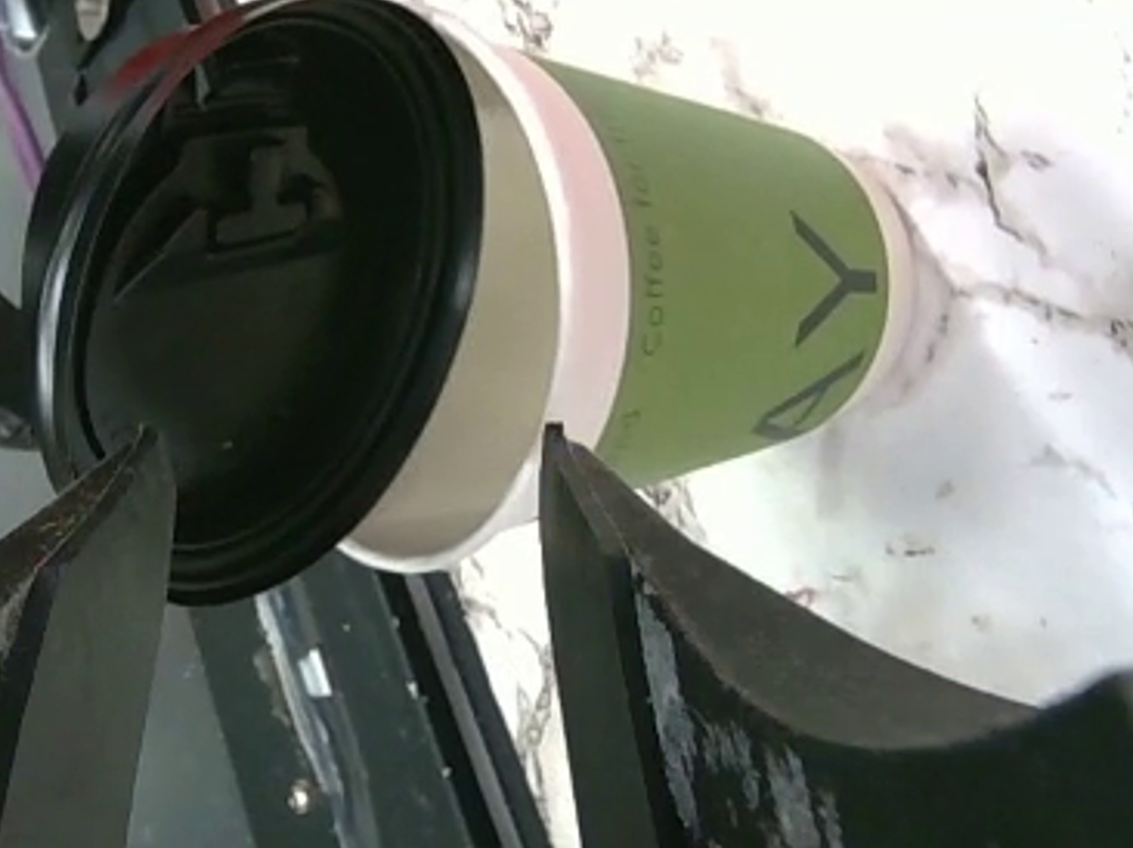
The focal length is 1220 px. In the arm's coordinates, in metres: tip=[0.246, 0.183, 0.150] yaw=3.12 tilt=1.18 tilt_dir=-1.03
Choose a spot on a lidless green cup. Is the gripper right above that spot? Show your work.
Lidless green cup: pixel (691, 276)
Going straight down, the gripper lands at: (515, 461)
Error right in the image ≈ 0.004 m
Error up in the image ≈ 0.026 m
Image right, in the arm's axes = (cos(yaw), sin(yaw)) = (cos(3.12), sin(3.12)) = (-1.000, 0.022)
Image up, in the arm's axes = (-sin(yaw), cos(yaw)) = (-0.022, -1.000)
Move = error right × image right + error up × image up = 0.004 × (-1.000, 0.022) + 0.026 × (-0.022, -1.000) = (-0.005, -0.026) m
Target = tip + move = (0.246, 0.183) + (-0.005, -0.026) = (0.241, 0.157) m
Distance to move = √((-0.005)² + (-0.026)²) = 0.026 m
Lined up (within 0.02 m)? 0.026 ≥ 0.02, so no
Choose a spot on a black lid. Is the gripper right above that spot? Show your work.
Black lid: pixel (258, 218)
Going straight down, the gripper lands at: (515, 461)
Error right in the image ≈ -0.025 m
Error up in the image ≈ 0.033 m
Image right, in the arm's axes = (cos(yaw), sin(yaw)) = (cos(3.12), sin(3.12)) = (-1.000, 0.022)
Image up, in the arm's axes = (-sin(yaw), cos(yaw)) = (-0.022, -1.000)
Move = error right × image right + error up × image up = -0.025 × (-1.000, 0.022) + 0.033 × (-0.022, -1.000) = (0.024, -0.034) m
Target = tip + move = (0.246, 0.183) + (0.024, -0.034) = (0.270, 0.149) m
Distance to move = √(0.024² + (-0.034)²) = 0.042 m
Lined up (within 0.02 m)? 0.042 ≥ 0.02, so no
